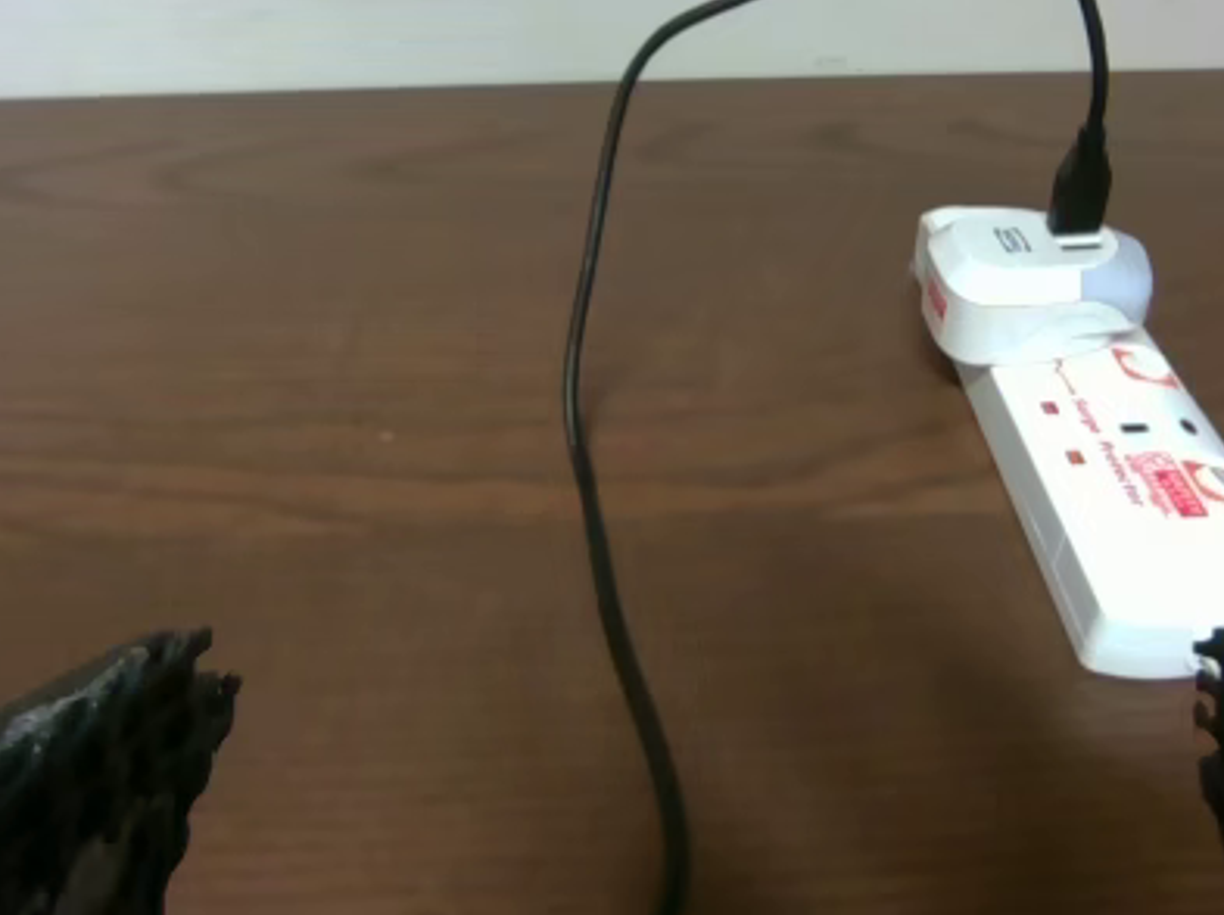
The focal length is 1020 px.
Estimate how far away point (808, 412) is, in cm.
34.5
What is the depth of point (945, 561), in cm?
29.1
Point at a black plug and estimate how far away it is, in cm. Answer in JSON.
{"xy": [1082, 188], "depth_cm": 31.8}
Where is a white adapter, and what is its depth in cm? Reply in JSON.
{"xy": [1166, 549], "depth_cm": 25.9}
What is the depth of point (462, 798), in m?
0.238
